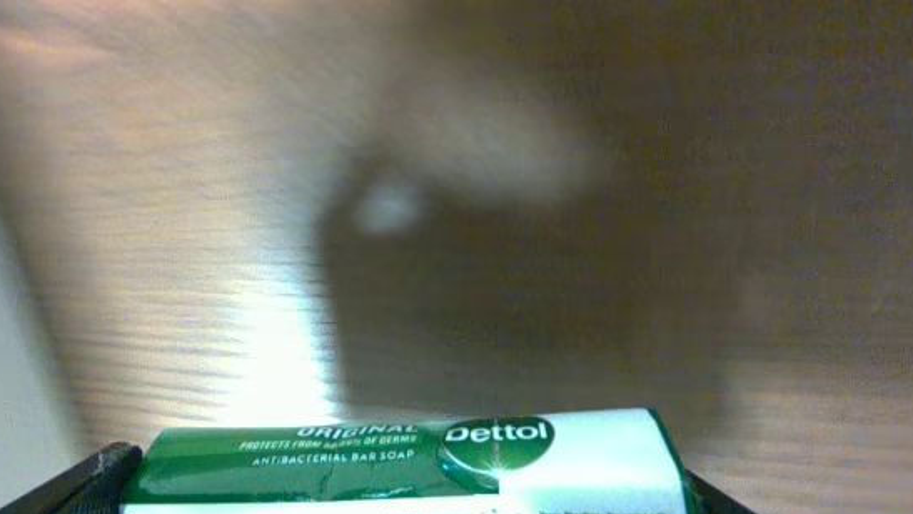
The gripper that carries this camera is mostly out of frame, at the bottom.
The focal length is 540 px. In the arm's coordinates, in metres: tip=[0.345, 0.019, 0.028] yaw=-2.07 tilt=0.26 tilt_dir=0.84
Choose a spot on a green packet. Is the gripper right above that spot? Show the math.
Green packet: pixel (521, 508)
Where the gripper would land: (384, 496)
Error right in the image ≈ 0.023 m
Error up in the image ≈ 0.016 m (as if seen from straight overhead; perspective puts the point's pixel below the landing spot)
Image right, in the arm's axes = (cos(yaw), sin(yaw)) = (cos(-2.07), sin(-2.07)) = (-0.479, -0.878)
Image up, in the arm's axes = (-sin(yaw), cos(yaw)) = (0.878, -0.479)
Move = error right · image right + error up · image up = 0.023 · (-0.479, -0.878) + 0.016 · (0.878, -0.479) = (0.003, -0.028) m
New position = tip + move = (0.345, 0.019) + (0.003, -0.028) = (0.348, -0.009) m
Distance to move = √(0.003² + (-0.028)²) = 0.028 m
Lined up (within 0.02 m)? 0.028 ≥ 0.02, so no
